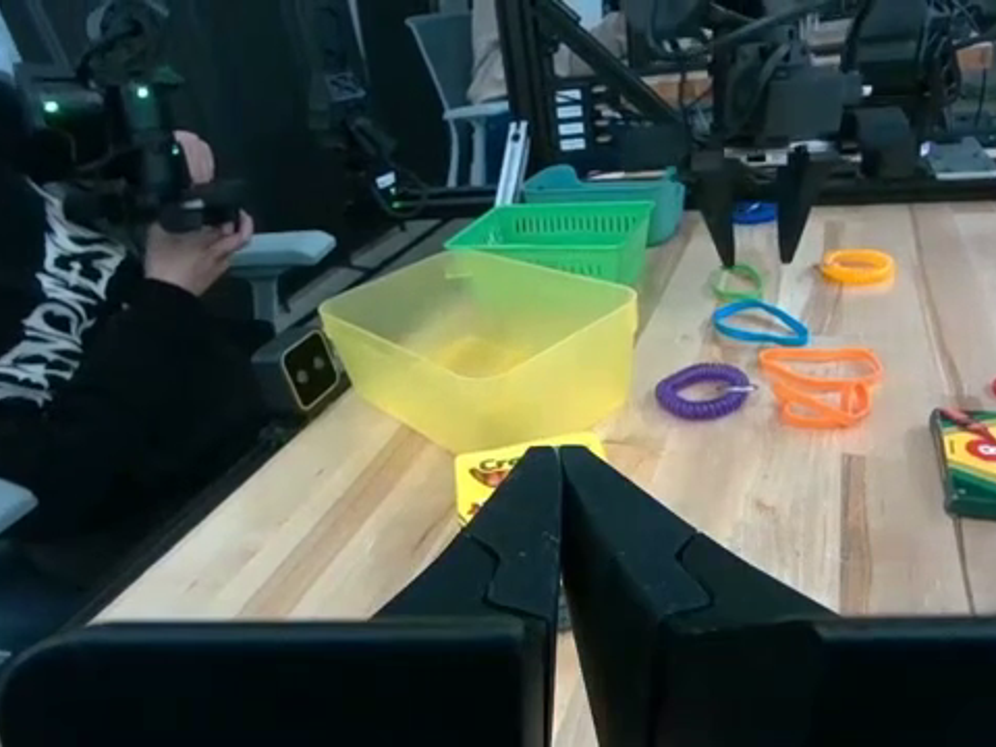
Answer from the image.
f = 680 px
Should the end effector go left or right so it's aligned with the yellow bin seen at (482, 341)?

left

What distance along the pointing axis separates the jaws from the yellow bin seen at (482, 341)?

38.8 cm

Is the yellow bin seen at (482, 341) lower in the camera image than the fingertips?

no

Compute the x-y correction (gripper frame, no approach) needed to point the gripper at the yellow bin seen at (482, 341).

2.8 cm left; 10.2 cm down

